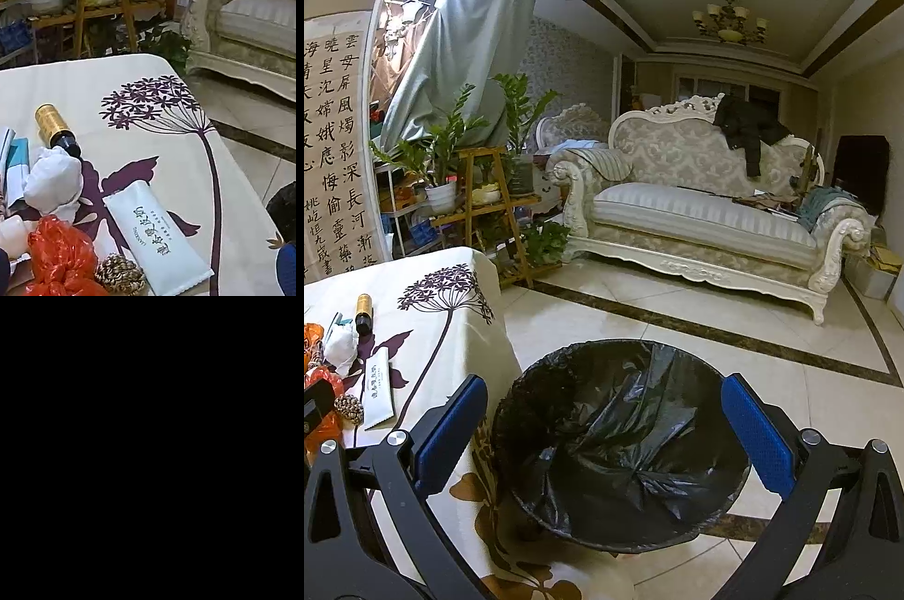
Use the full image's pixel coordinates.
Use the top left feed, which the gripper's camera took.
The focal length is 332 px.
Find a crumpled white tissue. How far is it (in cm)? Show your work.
Position in the image: (55, 181)
Edge pixels: (37, 210), (72, 156)
Apparent span = √((72 - 37)² + (210 - 156)²) = 64 px
Physical span ≈ 4.5 cm
Depth = focal length · physical span / apparent span = 332 · 4.5 / 64 = 23.3 cm
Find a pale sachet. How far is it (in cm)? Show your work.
Position in the image: (157, 240)
Edge pixels: (131, 253), (177, 227)
Apparent span = √((177 - 131)² + (253 - 227)²) = 53 px
Physical span ≈ 3.3 cm
Depth = focal length · physical span / apparent span = 332 · 3.3 / 53 = 20.7 cm
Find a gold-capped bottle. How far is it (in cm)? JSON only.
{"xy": [55, 130], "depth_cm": 27.8}
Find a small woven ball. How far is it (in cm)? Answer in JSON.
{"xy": [121, 275], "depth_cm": 17.8}
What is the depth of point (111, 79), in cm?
39.7
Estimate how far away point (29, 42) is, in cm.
142.3
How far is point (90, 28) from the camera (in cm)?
129.0
